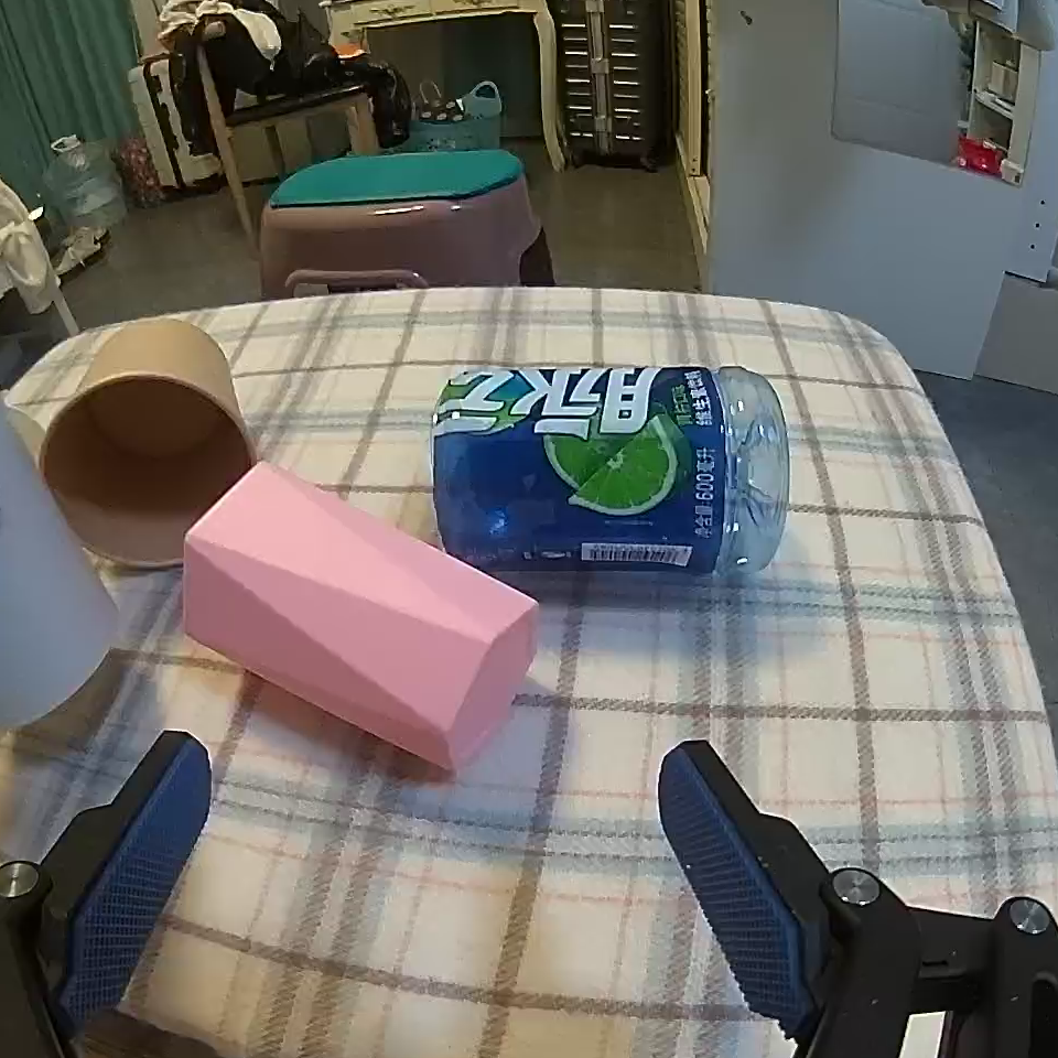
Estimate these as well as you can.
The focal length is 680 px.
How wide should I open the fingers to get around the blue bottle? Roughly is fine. about 6 cm
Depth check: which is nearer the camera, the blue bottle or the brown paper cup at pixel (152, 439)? the blue bottle
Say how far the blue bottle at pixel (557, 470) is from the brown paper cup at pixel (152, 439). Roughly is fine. about 21 cm
